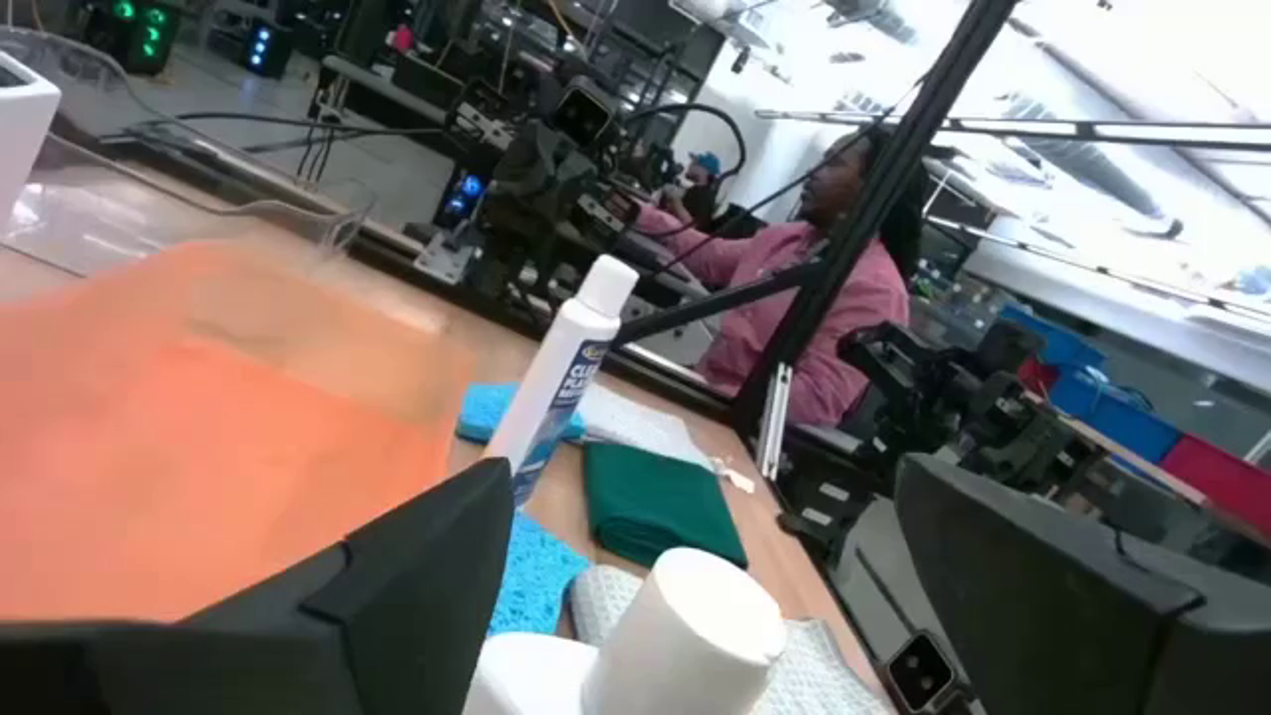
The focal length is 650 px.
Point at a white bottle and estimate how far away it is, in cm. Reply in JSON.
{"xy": [570, 350], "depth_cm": 35.9}
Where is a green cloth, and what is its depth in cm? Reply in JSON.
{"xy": [656, 497], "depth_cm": 48.5}
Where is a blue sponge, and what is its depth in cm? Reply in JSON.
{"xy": [487, 398], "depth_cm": 53.4}
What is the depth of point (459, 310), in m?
0.706
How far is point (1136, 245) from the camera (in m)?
4.264
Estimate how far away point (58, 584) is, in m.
0.239
